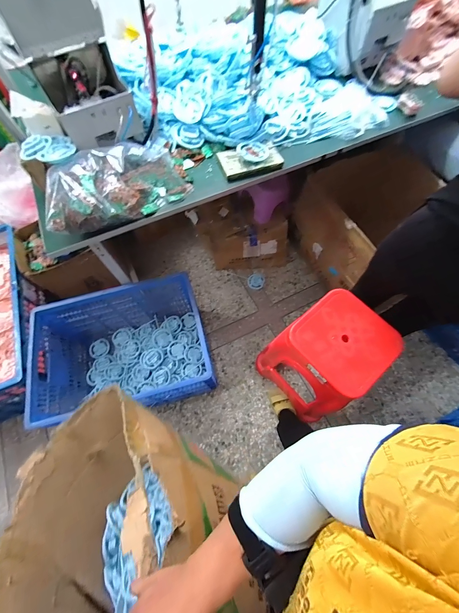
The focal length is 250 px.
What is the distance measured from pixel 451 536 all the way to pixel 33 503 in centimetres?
71.5

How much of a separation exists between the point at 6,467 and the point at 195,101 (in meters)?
1.75

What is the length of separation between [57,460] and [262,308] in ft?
3.69

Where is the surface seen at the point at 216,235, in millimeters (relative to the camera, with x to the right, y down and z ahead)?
(-79, -426, 1487)

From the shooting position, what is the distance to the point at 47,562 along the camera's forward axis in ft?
1.60

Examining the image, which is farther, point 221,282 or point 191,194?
point 221,282

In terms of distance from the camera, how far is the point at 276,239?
4.914 ft

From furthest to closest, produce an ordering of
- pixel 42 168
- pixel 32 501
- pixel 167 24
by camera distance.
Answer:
pixel 167 24 → pixel 42 168 → pixel 32 501

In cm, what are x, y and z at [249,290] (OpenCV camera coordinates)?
(12.3, -9.8, 155.6)

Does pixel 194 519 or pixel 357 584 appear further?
pixel 194 519

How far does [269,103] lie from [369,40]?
1.871 feet

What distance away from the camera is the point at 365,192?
158.5 centimetres

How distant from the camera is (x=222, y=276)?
5.257ft

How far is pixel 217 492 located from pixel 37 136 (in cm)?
112.5

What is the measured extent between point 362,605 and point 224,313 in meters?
1.33

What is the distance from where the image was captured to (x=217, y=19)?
4.230ft

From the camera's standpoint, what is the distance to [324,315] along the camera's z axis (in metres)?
0.86

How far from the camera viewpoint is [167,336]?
1331 millimetres

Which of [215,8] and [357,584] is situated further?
[215,8]

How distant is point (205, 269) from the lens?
161.3 cm

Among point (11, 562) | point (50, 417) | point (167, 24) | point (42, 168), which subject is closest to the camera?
point (11, 562)

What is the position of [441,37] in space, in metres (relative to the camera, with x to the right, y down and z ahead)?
(0.949, -1.206, 1.109)

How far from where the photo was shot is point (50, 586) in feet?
1.52
